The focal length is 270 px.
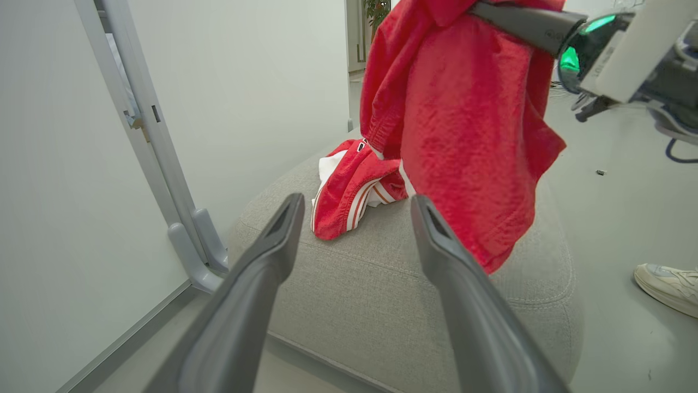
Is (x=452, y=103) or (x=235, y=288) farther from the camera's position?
(x=452, y=103)

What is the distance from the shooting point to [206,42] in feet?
1.997

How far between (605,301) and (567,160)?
1039 millimetres

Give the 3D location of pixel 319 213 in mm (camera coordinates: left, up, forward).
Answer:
(42, -34, 373)

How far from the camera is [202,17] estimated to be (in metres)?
0.584

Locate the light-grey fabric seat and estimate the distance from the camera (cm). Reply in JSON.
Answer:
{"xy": [354, 295], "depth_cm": 35.2}

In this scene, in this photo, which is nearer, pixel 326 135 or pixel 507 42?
pixel 507 42

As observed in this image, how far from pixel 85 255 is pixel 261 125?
1.699ft

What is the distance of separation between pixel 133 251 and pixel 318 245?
16.92 inches

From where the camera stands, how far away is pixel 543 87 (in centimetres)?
17.8

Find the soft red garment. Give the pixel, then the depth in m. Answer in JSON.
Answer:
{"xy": [463, 136], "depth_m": 0.198}

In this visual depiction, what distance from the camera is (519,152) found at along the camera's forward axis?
7.20 inches

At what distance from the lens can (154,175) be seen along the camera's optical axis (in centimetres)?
55.5

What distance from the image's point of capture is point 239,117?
735 mm

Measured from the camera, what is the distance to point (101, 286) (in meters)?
0.486

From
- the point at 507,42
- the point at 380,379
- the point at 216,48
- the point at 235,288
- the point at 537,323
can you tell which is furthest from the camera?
the point at 216,48

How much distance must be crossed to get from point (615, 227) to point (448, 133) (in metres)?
1.088

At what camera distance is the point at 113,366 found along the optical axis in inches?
21.18

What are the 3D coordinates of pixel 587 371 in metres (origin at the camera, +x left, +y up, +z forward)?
(-0.458, -0.352, 0.490)
